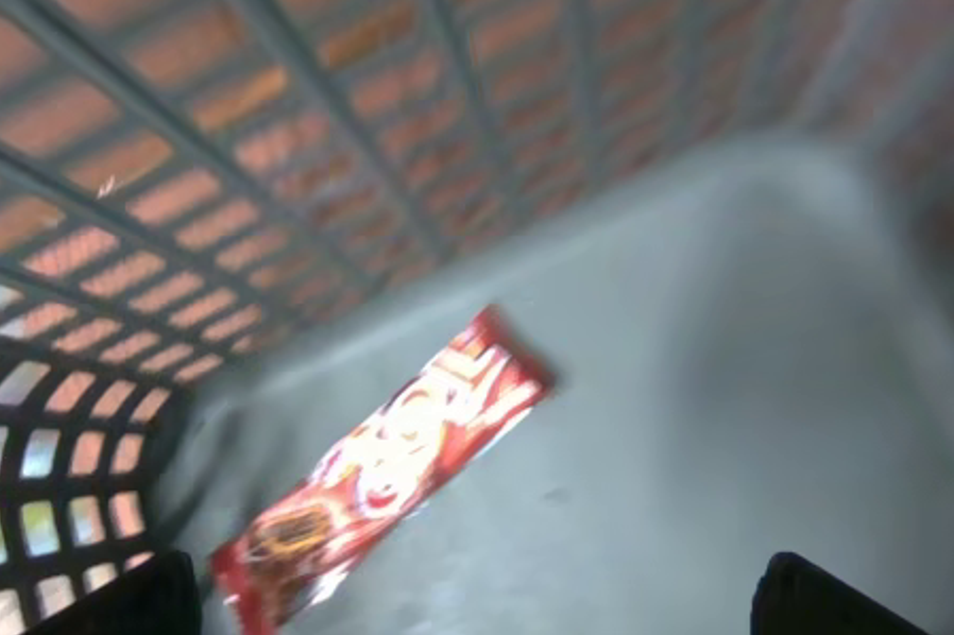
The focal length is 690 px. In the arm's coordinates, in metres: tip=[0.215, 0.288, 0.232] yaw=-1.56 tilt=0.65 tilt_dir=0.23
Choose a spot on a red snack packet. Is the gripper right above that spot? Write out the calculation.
Red snack packet: at (279, 568)
Where the gripper would land: (543, 507)
Gap right in the picture ≈ -0.111 m
Gap up in the picture ≈ -0.027 m
Picture right, in the arm's axes = (cos(yaw), sin(yaw)) = (cos(-1.56), sin(-1.56)) = (0.011, -1.000)
Picture up, in the arm's axes = (-sin(yaw), cos(yaw)) = (1.000, 0.011)
Move = gap right × picture right + gap up × picture up = -0.111 × (0.011, -1.000) + (-0.027) × (1.000, 0.011) = (-0.028, 0.111) m
New position = tip + move = (0.215, 0.288) + (-0.028, 0.111) = (0.187, 0.399) m
Length of the move = √((-0.028)² + 0.111²) = 0.114 m
Lined up (within 0.02 m)? 0.114 ≥ 0.02, so no
